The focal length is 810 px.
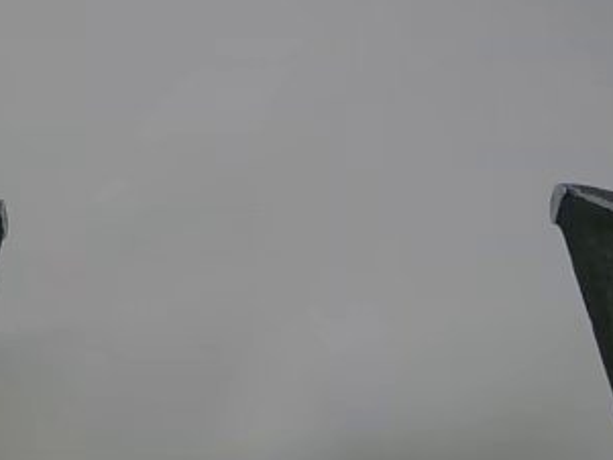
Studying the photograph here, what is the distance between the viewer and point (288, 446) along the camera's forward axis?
0.15 metres

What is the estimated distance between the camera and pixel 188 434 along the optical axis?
0.14 meters

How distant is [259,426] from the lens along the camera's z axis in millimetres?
149

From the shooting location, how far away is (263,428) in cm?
14.9
